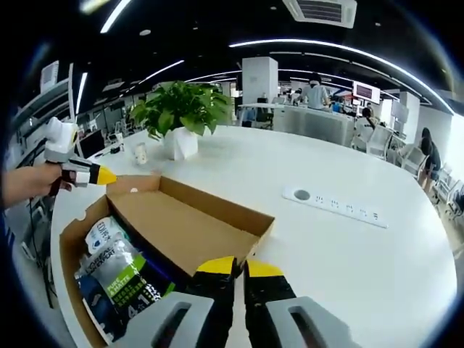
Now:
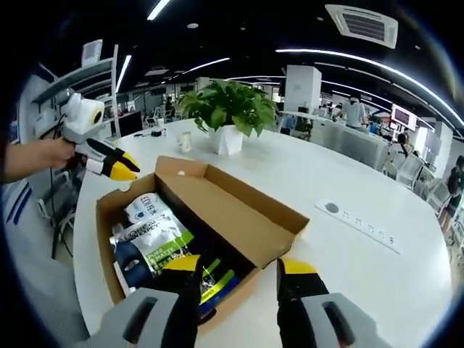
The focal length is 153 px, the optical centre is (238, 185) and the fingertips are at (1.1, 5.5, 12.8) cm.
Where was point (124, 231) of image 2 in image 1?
[85, 264]
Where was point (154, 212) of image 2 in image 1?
[108, 238]
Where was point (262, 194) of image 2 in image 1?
[219, 200]
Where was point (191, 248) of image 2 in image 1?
[145, 274]
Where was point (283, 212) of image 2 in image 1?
[245, 215]
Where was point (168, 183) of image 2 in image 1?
[118, 205]
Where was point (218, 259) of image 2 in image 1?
[173, 282]
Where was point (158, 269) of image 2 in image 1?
[119, 301]
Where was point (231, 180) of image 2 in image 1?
[185, 189]
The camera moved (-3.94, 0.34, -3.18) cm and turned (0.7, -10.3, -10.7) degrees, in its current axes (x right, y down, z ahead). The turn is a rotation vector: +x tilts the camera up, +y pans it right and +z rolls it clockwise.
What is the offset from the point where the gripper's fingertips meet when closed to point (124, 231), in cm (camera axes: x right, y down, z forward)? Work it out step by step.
In image 1: (85, 264)
Lens distortion: too large to triangulate
Depth by eye ≈ 18.1 cm
Right of the camera ≈ -17.7 cm
Down from the camera ≈ 7.1 cm
From the fingertips = (right, down, depth) - fingertips = (-17.7, 7.1, 18.1) - (1.1, 5.5, 12.8) = (-18.8, 1.6, 5.3) cm
Between the fingers? no
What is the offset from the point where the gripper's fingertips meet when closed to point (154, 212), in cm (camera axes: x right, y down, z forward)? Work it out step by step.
In image 1: (108, 238)
Lens distortion: too large to triangulate
Depth by eye ≈ 23.1 cm
Right of the camera ≈ -14.4 cm
Down from the camera ≈ 4.5 cm
From the fingertips = (right, down, depth) - fingertips = (-14.4, 4.5, 23.1) - (1.1, 5.5, 12.8) = (-15.5, -1.0, 10.3) cm
Between the fingers? no
